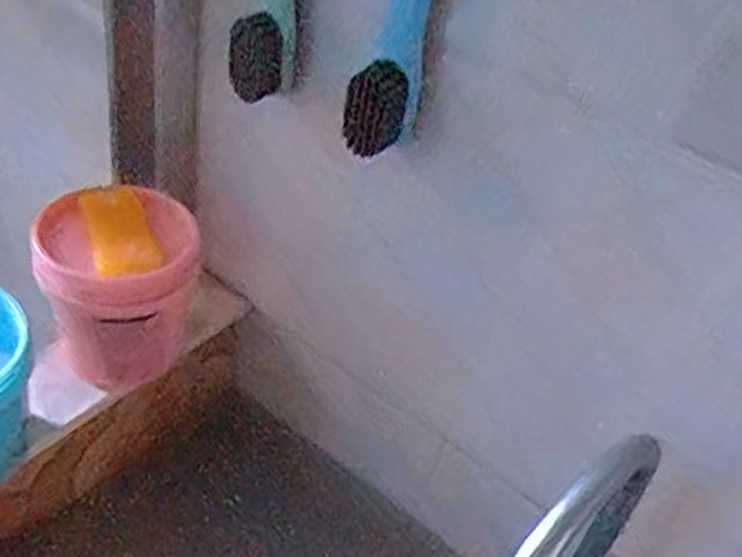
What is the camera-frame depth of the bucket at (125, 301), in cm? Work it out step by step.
Edge pixels: (114, 186), (114, 392)
Physical span parallel to the image plane ≈ 16.5 cm
Span in the image = 392 − 186 = 206 px
Focal length ≈ 800 px
Depth = focal length × physical span ÷ span in the image = 800 × 16.5 ÷ 206 = 64.1 cm
